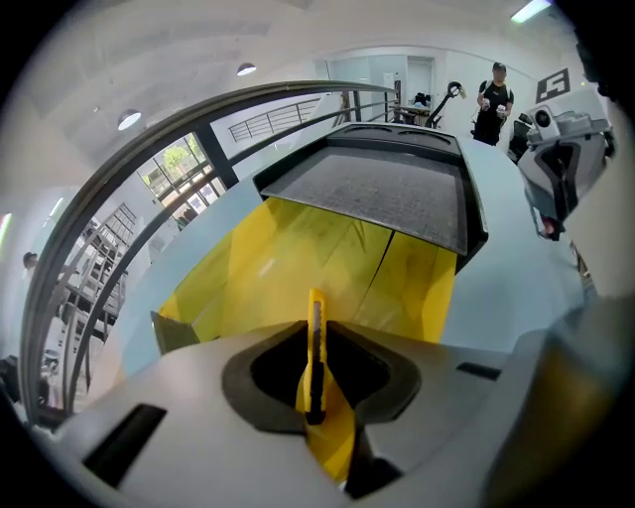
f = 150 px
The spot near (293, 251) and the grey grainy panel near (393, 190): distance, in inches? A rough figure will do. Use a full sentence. The actual distance between the spot near (293, 251) and the grey grainy panel near (393, 190) is close to 5 inches.
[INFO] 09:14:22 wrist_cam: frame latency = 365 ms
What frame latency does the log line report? The log line reports a frame latency of 365 ms.
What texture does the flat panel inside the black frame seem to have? Grainy and speckled
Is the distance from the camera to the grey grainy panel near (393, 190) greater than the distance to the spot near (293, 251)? nope
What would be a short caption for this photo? Fisheye view in a bright robotics workspace
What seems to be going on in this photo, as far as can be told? Robot equipment being tested or set up
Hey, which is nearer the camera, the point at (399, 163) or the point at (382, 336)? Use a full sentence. Of the point at (399, 163) and the point at (382, 336), the camera is closer to the point at (382, 336).
